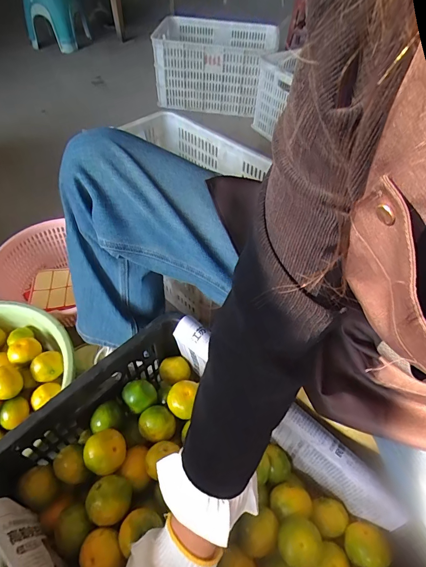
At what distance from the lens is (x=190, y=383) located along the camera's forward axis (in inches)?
20.96

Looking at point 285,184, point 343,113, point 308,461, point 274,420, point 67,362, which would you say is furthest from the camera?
point 67,362

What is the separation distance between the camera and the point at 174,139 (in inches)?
39.77

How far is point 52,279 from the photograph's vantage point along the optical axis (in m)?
0.910

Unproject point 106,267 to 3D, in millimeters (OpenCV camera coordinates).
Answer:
(-164, -24, 524)

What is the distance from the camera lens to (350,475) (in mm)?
429

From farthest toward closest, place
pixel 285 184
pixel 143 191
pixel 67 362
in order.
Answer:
pixel 67 362 > pixel 143 191 > pixel 285 184

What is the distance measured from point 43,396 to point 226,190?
1.699 ft

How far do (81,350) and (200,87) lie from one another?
1244mm

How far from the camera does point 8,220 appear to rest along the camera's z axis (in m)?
1.432

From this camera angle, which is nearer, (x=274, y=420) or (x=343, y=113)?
(x=343, y=113)

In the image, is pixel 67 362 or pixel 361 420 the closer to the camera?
pixel 361 420

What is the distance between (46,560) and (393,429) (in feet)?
1.319

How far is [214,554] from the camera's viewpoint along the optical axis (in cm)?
34.4

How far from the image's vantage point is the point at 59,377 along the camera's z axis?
68.3 centimetres

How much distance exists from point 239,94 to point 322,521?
1490 mm

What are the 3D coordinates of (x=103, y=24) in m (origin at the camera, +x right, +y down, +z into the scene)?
(-0.615, -1.460, 1.909)

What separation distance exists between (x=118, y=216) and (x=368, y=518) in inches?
20.08

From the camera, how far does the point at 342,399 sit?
0.359 meters

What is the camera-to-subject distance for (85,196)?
431mm

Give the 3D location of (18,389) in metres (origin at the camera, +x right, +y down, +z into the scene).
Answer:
(-0.360, 0.196, 0.628)

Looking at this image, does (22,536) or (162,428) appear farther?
(162,428)

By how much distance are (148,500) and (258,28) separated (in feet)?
5.957
